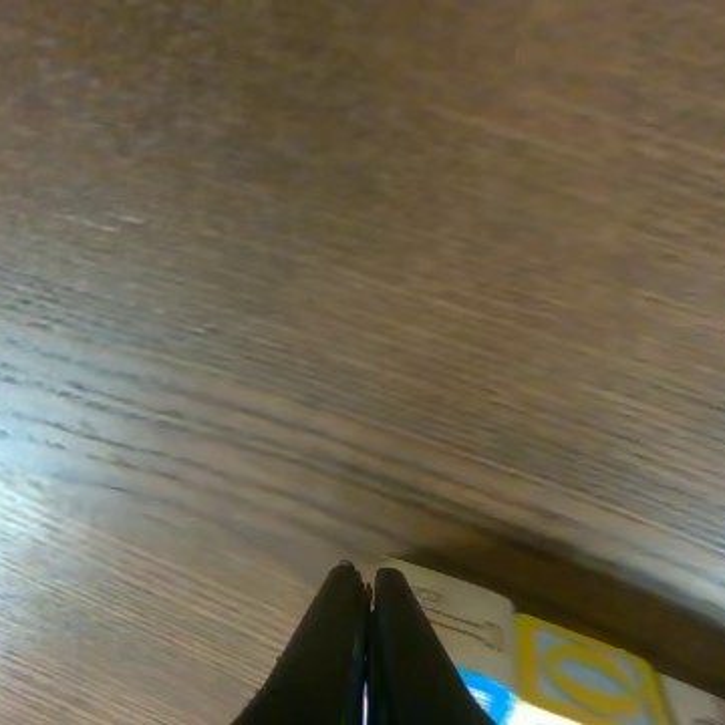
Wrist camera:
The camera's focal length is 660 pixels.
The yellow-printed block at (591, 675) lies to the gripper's right.
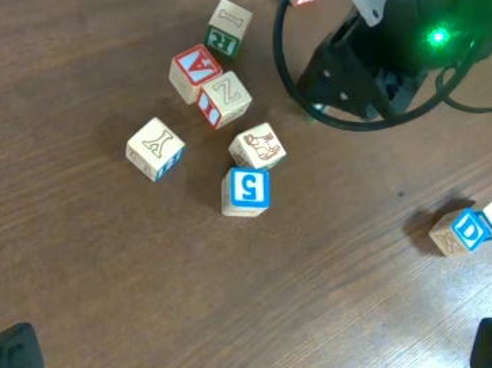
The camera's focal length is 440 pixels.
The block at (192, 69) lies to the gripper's left.
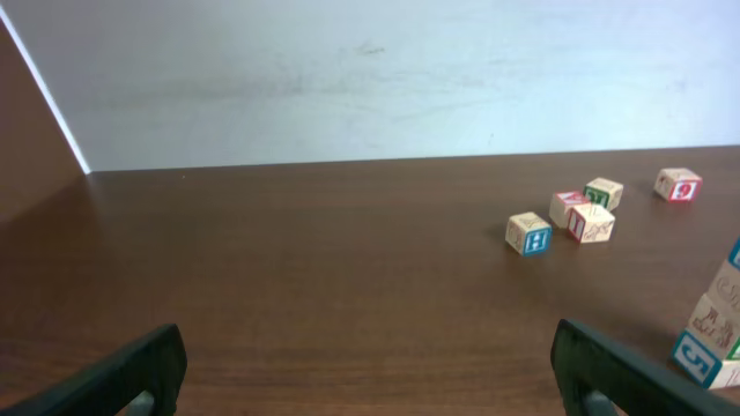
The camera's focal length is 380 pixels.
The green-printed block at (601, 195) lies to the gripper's right.
